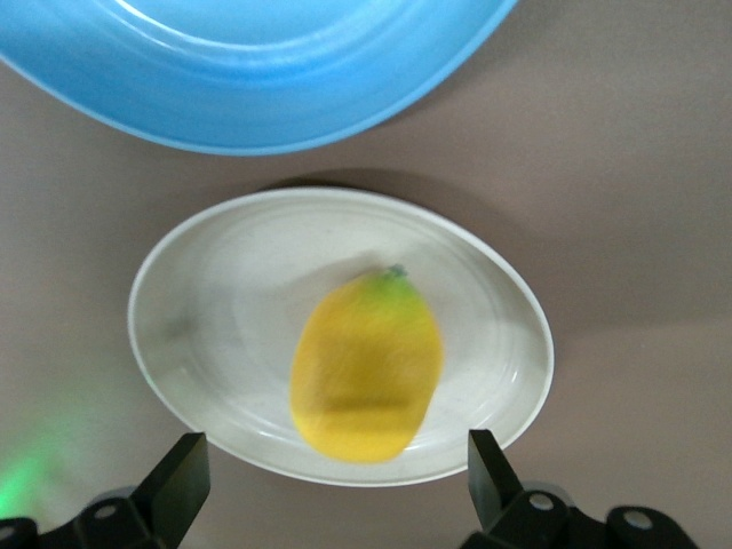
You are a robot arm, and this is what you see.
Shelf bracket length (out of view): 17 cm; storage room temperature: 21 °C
I want the one farther from the camera, pixel (x=122, y=475) or pixel (x=264, y=343). pixel (x=122, y=475)
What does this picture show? It shows a gripper's view of a yellow, lemon-like fruit in a white dish, with part of a blue dish nearby.
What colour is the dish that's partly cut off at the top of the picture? It is blue.
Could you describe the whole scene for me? A yellow fruit with a greenish tip rests in a white oval dish on a plain greyish-brown surface. Part of a blue dish shows at the top, and two dark gripper fingers reach in from the bottom. There is also a patch of green light at the lower left.
Can you tell how far pixel (x=97, y=243) is from the camera (m)? A rough figure will do. about 0.21 m
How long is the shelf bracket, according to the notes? The shelf bracket is 17 cm long.
the lemon at (x=366, y=371) further than 0.08 m from cam yes
